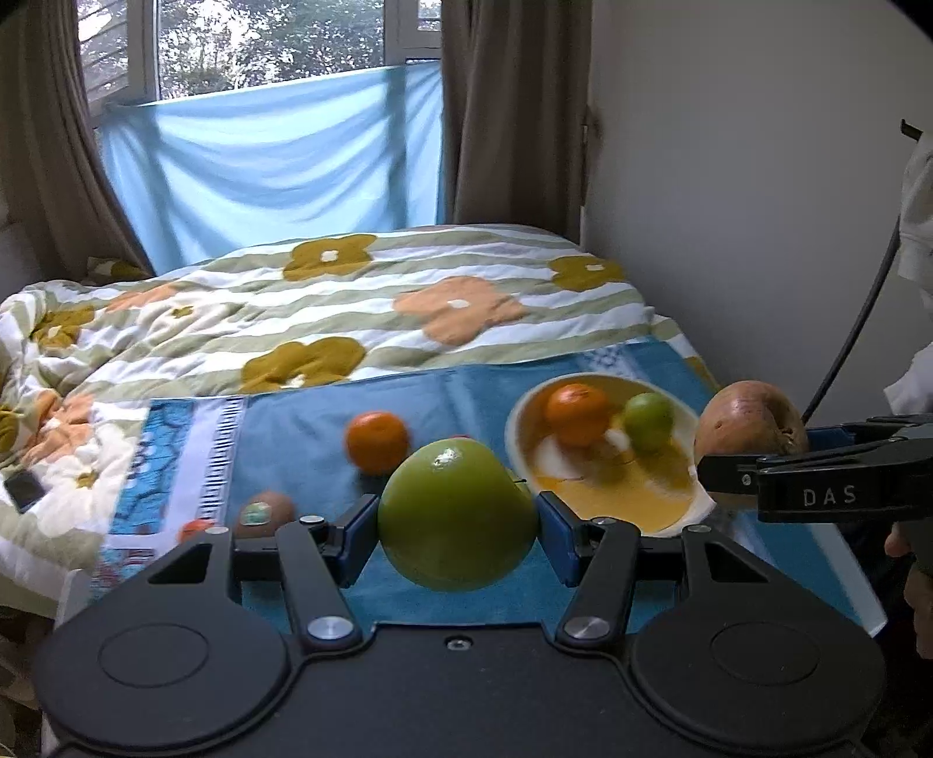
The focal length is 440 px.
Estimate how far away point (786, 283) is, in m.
0.712
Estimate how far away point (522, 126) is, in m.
1.280
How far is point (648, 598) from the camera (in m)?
0.279
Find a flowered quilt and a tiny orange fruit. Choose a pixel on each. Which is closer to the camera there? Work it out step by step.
Flowered quilt: at (290, 314), depth ≈ 95.1 cm
Tiny orange fruit: at (377, 438), depth ≈ 35.2 cm
Compare the depths: 35.2 < 95.1
Closer: tiny orange fruit
